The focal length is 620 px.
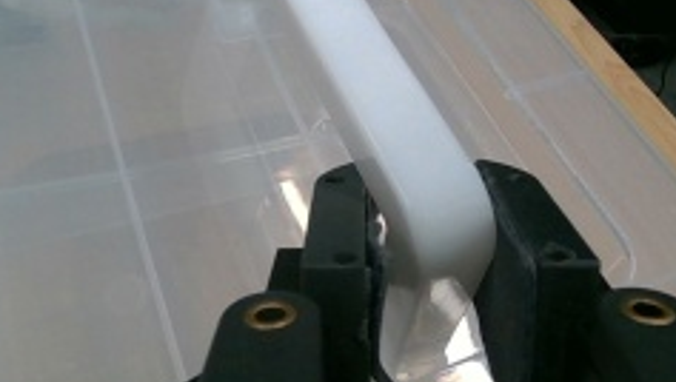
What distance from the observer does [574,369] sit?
0.07m

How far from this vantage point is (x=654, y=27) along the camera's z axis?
4.947 feet

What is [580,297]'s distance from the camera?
7.3cm

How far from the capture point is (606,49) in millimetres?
492

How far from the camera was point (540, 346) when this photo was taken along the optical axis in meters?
0.07
